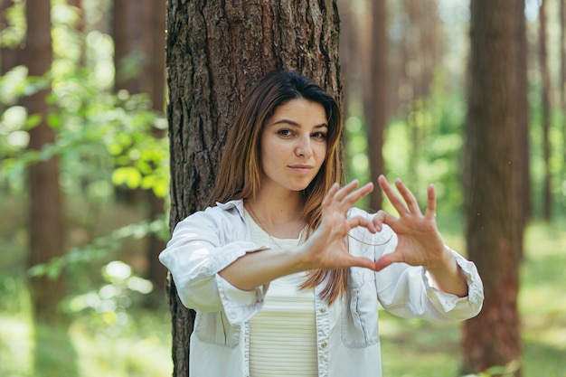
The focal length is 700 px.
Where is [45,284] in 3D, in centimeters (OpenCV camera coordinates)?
(-338, 137, 1004)

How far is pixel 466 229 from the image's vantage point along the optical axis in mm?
7727

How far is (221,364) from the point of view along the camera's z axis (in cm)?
251

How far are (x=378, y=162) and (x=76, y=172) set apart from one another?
743 centimetres

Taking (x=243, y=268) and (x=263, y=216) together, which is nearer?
(x=243, y=268)

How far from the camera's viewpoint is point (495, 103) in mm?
7184

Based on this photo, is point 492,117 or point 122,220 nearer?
point 492,117

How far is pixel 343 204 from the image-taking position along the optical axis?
6.76ft

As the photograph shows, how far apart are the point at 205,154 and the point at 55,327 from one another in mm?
7512

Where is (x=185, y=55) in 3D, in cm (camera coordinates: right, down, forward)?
(-41, -56, 295)

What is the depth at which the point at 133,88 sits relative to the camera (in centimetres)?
1991

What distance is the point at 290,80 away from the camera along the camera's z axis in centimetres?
260

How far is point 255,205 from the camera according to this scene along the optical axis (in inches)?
106

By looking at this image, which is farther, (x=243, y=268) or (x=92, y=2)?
(x=92, y=2)

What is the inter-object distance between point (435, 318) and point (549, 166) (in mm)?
21892

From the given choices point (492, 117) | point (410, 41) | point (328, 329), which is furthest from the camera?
point (410, 41)

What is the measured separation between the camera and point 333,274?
2.50 m

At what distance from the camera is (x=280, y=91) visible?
8.37ft

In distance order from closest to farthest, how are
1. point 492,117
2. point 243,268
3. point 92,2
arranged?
point 243,268
point 492,117
point 92,2

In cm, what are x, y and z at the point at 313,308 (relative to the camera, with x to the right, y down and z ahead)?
(11, 43, 249)

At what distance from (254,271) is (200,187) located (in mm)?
935

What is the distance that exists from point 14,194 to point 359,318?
15.5m

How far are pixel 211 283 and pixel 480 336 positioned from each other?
19.7ft
